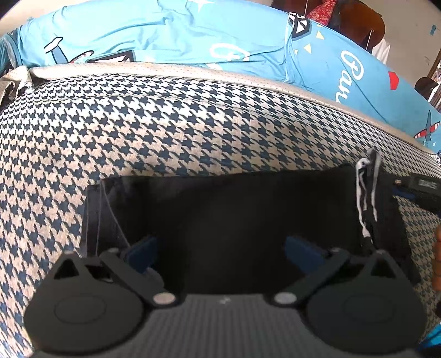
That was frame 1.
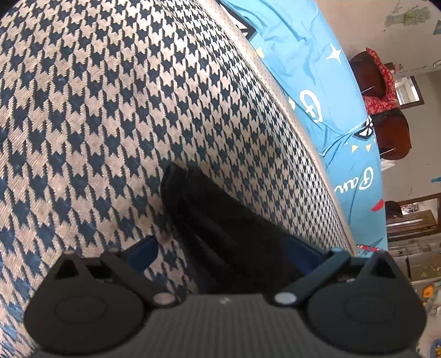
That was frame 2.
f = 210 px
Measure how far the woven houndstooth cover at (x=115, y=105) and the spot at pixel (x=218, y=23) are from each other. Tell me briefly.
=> ~24.7 cm
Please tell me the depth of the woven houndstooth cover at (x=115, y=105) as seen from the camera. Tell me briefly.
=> It's about 14.9 cm away.
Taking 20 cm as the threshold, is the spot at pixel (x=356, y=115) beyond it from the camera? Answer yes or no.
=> Yes
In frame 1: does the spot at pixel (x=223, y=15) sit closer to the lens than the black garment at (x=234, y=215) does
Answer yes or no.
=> No
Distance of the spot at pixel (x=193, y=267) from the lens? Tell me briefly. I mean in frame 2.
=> Looks like 17.9 cm.
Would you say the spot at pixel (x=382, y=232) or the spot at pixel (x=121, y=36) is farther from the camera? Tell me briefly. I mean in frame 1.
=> I think the spot at pixel (x=121, y=36).
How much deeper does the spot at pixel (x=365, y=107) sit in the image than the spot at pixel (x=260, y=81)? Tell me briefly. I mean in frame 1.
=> It's 5.9 cm farther away.
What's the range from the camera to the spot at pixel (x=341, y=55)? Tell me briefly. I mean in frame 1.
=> Roughly 34.1 cm.
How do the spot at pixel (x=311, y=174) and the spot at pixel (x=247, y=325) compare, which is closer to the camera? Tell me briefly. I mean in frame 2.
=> Going with the spot at pixel (x=247, y=325).
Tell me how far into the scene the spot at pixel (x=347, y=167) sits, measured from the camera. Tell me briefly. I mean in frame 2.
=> The spot at pixel (x=347, y=167) sits about 48.6 cm away.
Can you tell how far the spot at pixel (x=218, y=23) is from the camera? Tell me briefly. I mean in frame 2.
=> Depth: 26.0 cm.
